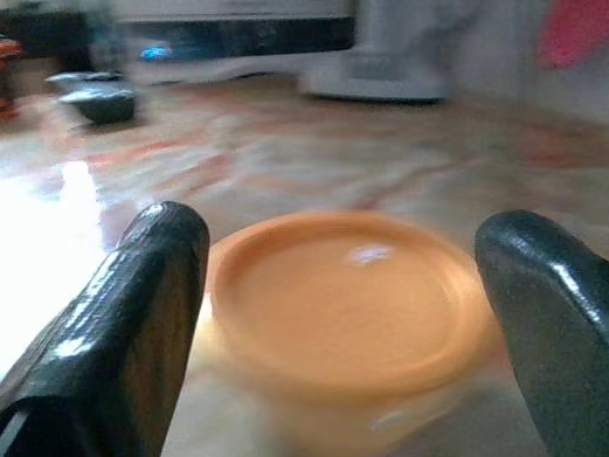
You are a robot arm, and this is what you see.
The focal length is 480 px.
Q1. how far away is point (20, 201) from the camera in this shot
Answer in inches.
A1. It's roughly 14.5 in from the lens.

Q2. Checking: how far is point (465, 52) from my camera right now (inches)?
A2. Maybe 34.5 in.

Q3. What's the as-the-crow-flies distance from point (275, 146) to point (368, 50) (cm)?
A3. Straight line: 37.9 cm.

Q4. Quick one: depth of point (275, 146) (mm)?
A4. The camera is 503 mm from point (275, 146).

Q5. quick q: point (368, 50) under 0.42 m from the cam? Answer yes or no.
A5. no

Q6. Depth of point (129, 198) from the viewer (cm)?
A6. I'd estimate 37.8 cm.

